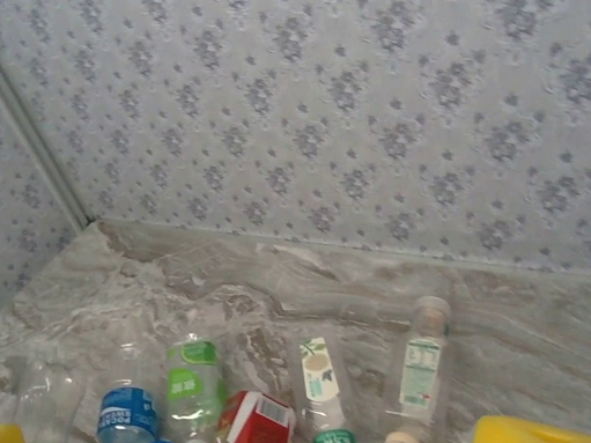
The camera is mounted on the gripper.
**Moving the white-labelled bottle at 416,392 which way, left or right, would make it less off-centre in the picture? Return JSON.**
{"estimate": "left"}

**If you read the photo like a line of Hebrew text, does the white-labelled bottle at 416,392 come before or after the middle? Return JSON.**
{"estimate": "before"}

